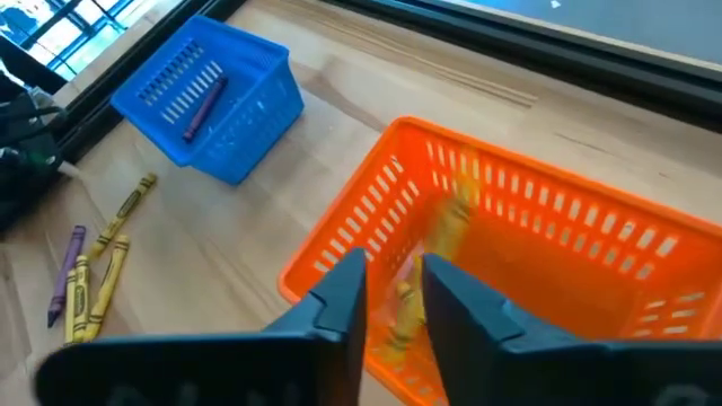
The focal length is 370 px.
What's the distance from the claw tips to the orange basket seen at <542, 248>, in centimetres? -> 11.8
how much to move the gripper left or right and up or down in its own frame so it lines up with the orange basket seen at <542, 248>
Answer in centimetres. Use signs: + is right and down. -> 8.2, 3.4
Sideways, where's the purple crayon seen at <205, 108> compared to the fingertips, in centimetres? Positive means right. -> -16.8
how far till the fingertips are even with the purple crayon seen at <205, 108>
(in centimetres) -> 27.1
